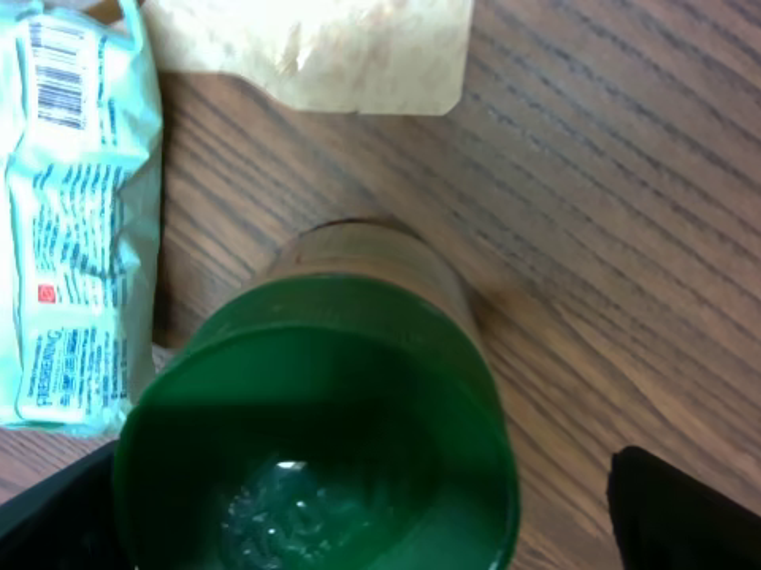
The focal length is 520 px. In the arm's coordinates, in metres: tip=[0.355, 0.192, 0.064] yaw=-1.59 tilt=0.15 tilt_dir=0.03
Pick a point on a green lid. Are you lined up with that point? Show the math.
Green lid: pixel (314, 428)
Where the gripper would land: (387, 470)
Gap right in the picture ~ -0.010 m
Gap up in the picture ~ 0.019 m
Picture right, in the arm's axes = (cos(yaw), sin(yaw)) = (cos(-1.59), sin(-1.59)) = (-0.019, -1.000)
Picture up, in the arm's axes = (-sin(yaw), cos(yaw)) = (1.000, -0.019)
Move = gap right * picture right + gap up * picture up = -0.010 * (-0.019, -1.000) + 0.019 * (1.000, -0.019) = (0.019, 0.010) m
Goal = tip + move = (0.355, 0.192) + (0.019, 0.010) = (0.374, 0.202) m
Length of the move = sqrt(0.019**2 + 0.010**2) = 0.021 m
Lined up (within 0.02 m)? 0.021 >= 0.02, so no
